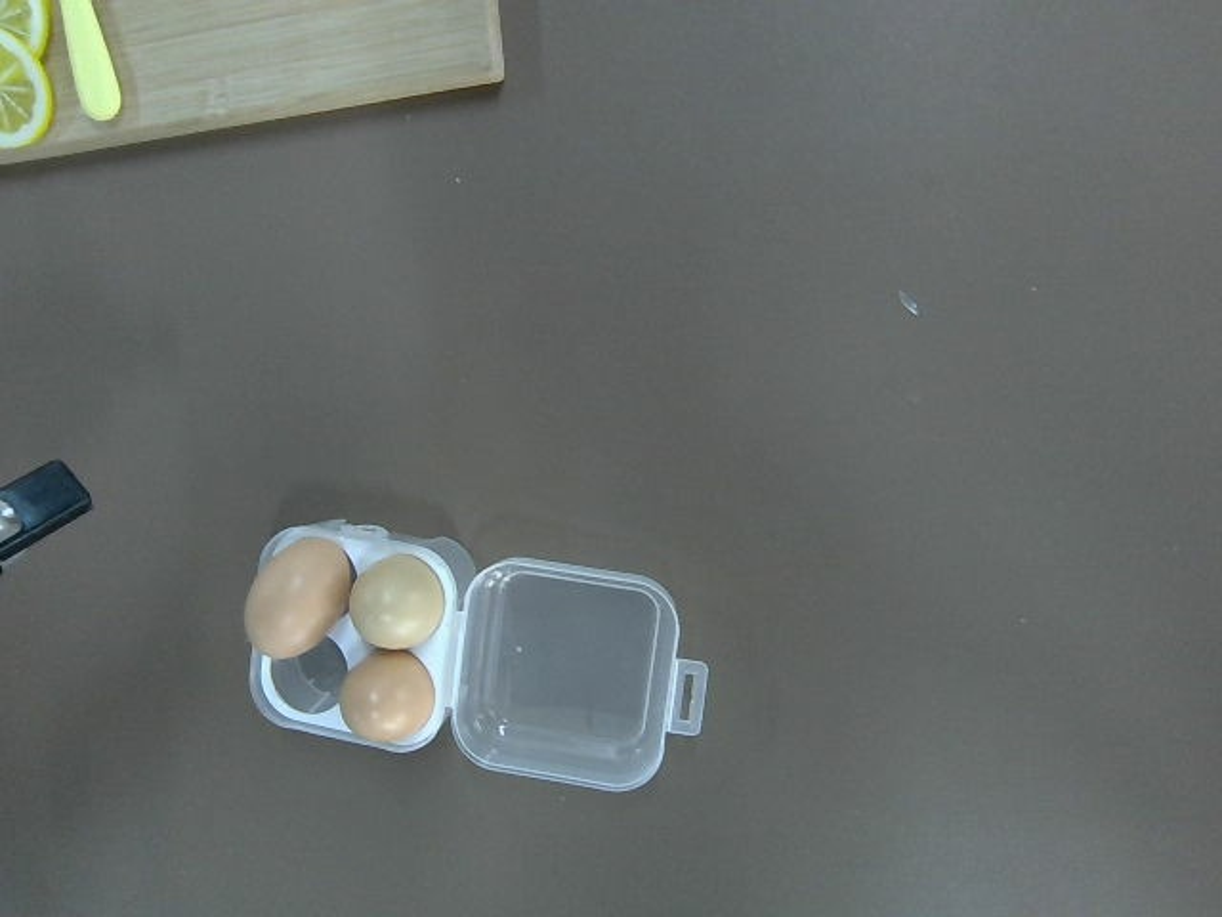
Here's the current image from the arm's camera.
### open gripper how much for the tan egg @ (298,591) (millimetres)?
57 mm

### Tell me how far into the scene the tan egg @ (298,591) sits, measured from the camera. In millimetres, please.
410 mm

